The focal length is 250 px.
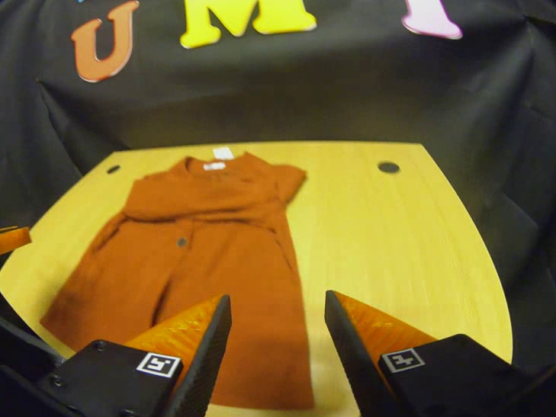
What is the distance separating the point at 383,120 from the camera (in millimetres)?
602

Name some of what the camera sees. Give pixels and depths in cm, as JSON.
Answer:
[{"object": "white tag", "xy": [222, 154], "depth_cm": 69.5}, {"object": "rust-orange garment", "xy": [197, 257], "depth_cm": 38.6}, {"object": "wooden table", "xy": [396, 242], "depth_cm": 37.5}]

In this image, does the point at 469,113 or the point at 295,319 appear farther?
the point at 469,113

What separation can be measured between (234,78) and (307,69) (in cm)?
19.3

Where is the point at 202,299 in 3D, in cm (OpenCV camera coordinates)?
(-10.6, 14.9, 31.7)

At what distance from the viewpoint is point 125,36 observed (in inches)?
17.49

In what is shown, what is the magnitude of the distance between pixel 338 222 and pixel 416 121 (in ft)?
1.47

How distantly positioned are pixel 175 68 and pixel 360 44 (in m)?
0.50

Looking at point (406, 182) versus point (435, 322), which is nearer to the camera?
point (435, 322)

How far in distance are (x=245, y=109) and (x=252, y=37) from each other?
0.764ft

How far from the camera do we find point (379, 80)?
0.51 m

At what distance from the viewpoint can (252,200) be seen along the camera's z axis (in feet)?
1.55

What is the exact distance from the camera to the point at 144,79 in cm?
56.0

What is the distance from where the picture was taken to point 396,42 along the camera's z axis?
41.5 cm

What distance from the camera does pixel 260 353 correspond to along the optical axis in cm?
25.3

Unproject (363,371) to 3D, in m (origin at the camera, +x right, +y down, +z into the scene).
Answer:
(0.033, 0.072, 0.071)

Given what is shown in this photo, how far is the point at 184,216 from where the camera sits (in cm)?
46.5

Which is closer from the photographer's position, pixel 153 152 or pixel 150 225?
pixel 150 225
